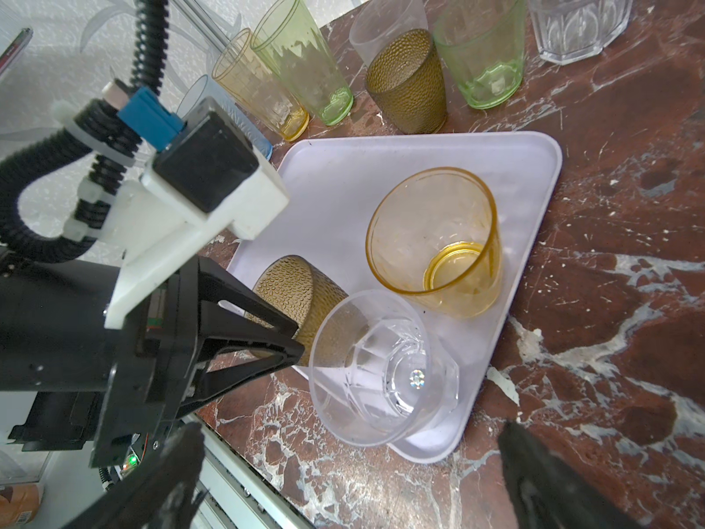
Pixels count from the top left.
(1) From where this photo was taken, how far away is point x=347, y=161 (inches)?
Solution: It's about 16.1in away.
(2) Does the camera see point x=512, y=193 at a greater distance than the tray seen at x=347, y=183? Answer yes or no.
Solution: no
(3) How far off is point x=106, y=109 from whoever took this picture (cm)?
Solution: About 9.7cm.
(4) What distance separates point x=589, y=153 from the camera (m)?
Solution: Maybe 0.241m.
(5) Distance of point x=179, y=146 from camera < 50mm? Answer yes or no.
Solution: no
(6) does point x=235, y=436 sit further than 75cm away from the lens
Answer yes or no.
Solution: no
